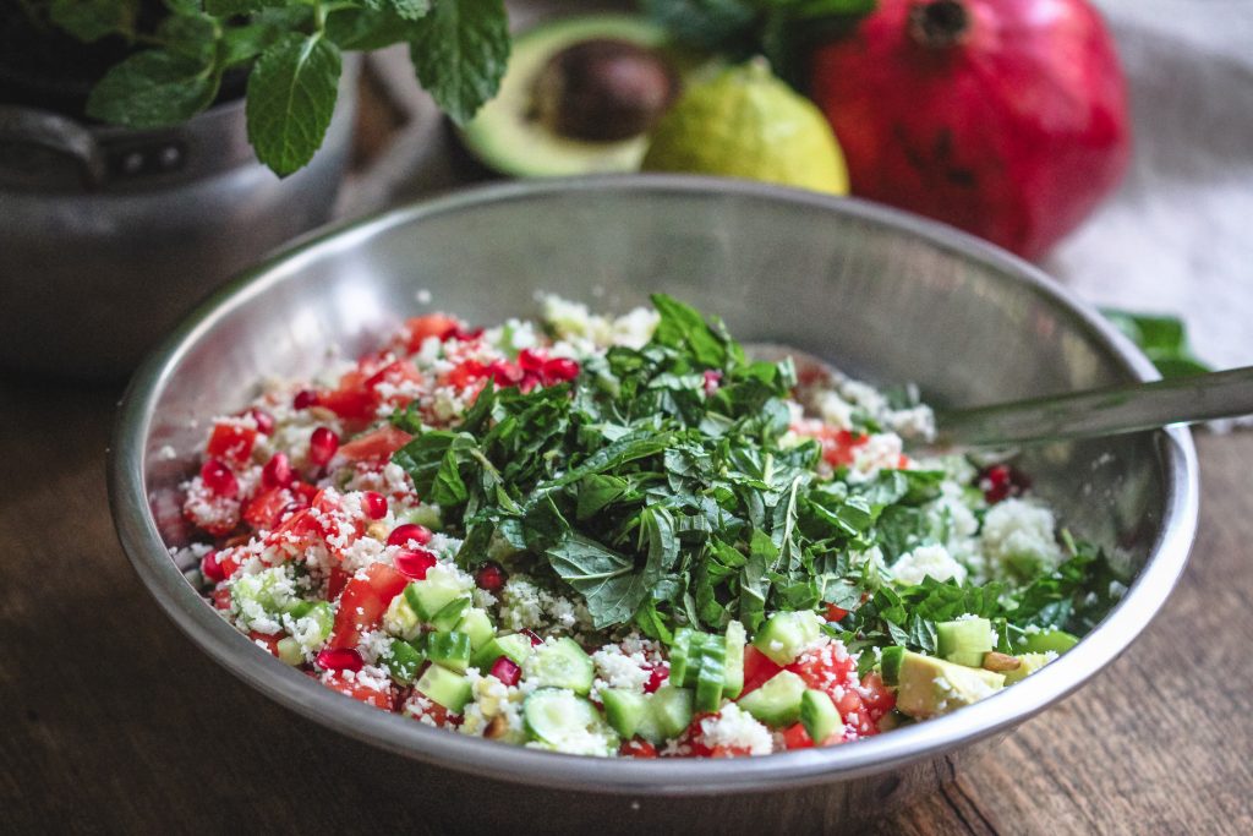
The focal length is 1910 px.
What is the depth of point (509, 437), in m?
0.480
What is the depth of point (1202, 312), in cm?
67.6
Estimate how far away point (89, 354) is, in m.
0.578
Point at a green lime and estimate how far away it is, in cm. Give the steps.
Position in the image: (748, 135)
Endpoints: (663, 119), (841, 152)
Size in the image = sqrt((841 - 663)^2 + (152 - 119)^2) = 181 px
True size: about 6.0 cm
Distance from the camera = focal length * true size / size in the image = 1910 * 6.0 / 181 = 63.3 cm
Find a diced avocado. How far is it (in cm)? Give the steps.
Position in the image: (935, 683)
Endpoints: (884, 676), (1002, 687)
Size in the image = sqrt((1002 - 884)^2 + (687 - 676)^2) = 119 px
True size: about 2.7 cm
Distance from the camera = focal length * true size / size in the image = 1910 * 2.7 / 119 = 43.3 cm
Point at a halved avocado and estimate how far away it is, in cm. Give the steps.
Position in the image: (579, 97)
Endpoints: (471, 152), (691, 54)
Size in the image = sqrt((691 - 471)^2 + (152 - 54)^2) = 241 px
True size: about 9.1 cm
Distance from the camera = focal length * true size / size in the image = 1910 * 9.1 / 241 = 72.1 cm
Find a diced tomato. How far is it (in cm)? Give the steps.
Position in the image: (365, 604)
Endpoints: (332, 646), (392, 568)
Size in the image = sqrt((392 - 332)^2 + (646 - 568)^2) = 98 px
True size: about 2.3 cm
Distance from the camera = focal length * true size / size in the image = 1910 * 2.3 / 98 = 44.8 cm
